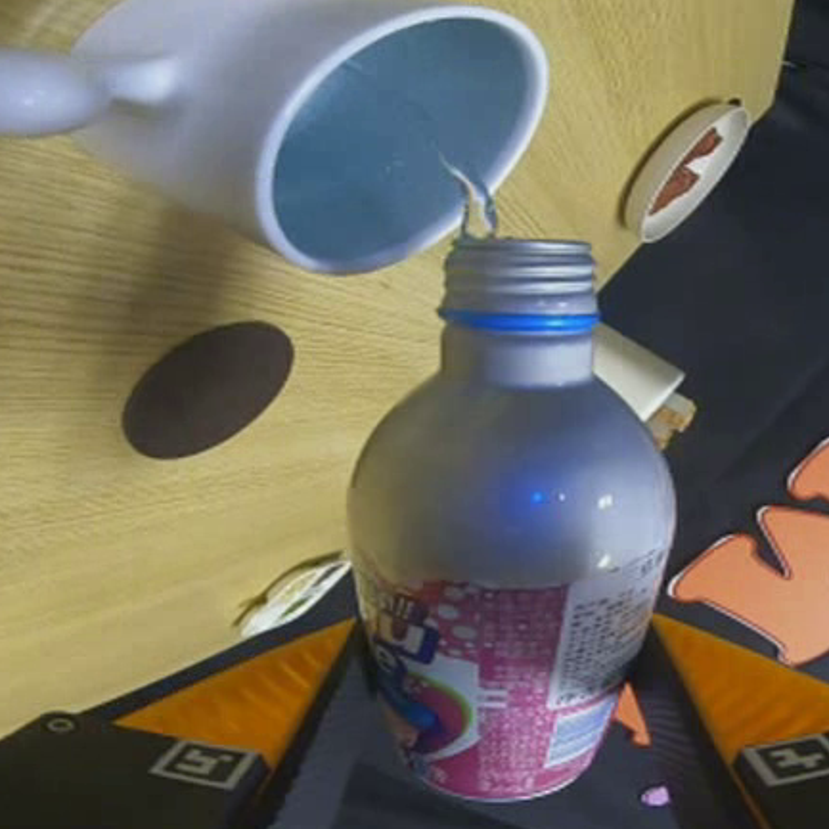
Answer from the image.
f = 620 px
Query: depth check: moving the silver bottle to the dark round coaster @ 209,389, does it go closer to the camera or farther from it?
a. closer
b. farther
Result: b.
Query: To get to the silver bottle, must the dark round coaster @ 209,389 move right or left in the picture?
a. left
b. right
Result: b.
Query: As seen in the frame, should the silver bottle be carried up or down to reach the dark round coaster @ 209,389?
a. down
b. up
Result: b.
